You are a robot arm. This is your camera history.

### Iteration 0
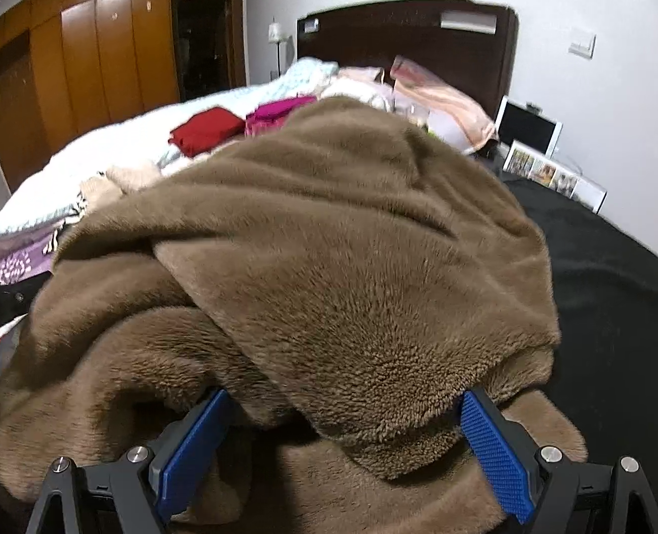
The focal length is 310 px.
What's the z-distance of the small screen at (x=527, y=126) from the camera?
Roughly 701 mm from the viewpoint.

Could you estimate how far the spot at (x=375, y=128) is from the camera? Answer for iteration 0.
Roughly 227 mm.


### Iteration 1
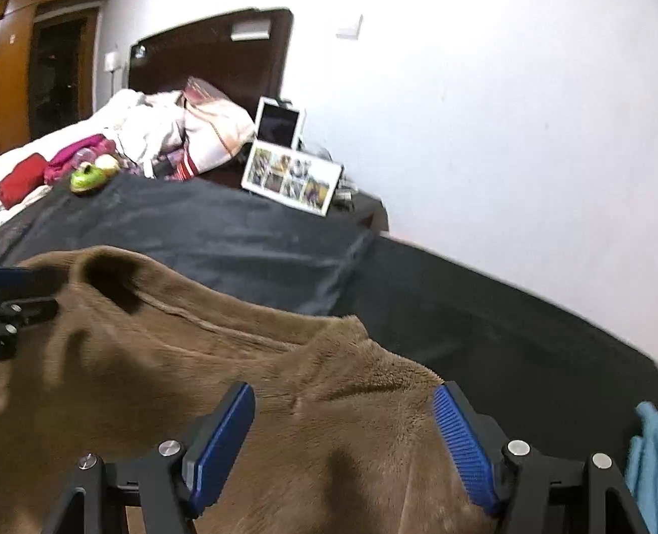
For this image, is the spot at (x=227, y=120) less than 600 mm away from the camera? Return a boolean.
False

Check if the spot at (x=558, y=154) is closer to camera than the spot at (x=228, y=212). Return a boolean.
False

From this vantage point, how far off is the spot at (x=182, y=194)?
That's 425 mm.

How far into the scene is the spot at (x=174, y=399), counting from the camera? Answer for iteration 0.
Close to 85 mm.

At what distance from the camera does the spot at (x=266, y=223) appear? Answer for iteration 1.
Maybe 388 mm.

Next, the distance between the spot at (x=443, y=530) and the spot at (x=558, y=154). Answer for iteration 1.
Roughly 884 mm.

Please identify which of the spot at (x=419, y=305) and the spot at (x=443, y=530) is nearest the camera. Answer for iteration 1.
The spot at (x=443, y=530) sits closer.

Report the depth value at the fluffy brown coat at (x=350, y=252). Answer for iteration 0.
That's 119 mm.

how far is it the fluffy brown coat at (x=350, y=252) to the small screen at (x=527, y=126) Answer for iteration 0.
Somewhere around 902 mm.

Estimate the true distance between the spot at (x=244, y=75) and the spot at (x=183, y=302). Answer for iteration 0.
I'd say 3955 mm.

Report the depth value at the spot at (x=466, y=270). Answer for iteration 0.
Estimated at 141 mm.

